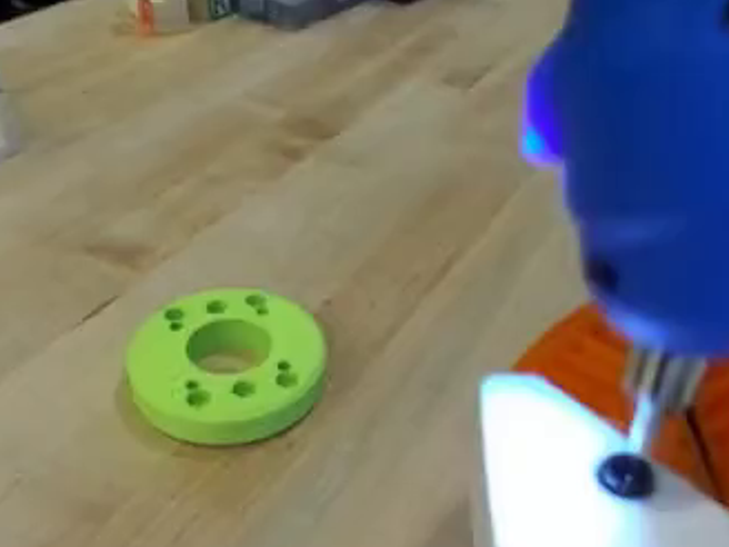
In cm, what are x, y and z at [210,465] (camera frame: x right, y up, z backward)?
(-6.4, -8.1, -35.0)

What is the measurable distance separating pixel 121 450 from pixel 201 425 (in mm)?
37

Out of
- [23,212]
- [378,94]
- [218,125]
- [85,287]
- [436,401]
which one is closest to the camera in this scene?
[436,401]

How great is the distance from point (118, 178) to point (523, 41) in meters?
0.413

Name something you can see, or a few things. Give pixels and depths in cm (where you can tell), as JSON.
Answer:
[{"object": "white holder", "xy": [721, 534]}, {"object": "dark screw", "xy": [625, 474]}, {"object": "lime-green disc", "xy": [227, 363], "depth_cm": 39.4}]

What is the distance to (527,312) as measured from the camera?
1.442ft

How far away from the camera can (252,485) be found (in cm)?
34.2

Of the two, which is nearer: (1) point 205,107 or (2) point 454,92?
(1) point 205,107

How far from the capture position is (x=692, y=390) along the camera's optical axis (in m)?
0.129

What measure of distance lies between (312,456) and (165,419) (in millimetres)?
63

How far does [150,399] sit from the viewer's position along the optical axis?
0.352 m

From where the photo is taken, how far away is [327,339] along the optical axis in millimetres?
414

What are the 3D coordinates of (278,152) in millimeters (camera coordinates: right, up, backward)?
(-57, 82, -559)

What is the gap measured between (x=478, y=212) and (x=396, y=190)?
0.184ft

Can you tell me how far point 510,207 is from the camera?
521 mm

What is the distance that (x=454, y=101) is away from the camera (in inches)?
25.21

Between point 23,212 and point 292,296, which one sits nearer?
point 292,296

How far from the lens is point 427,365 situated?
403 mm
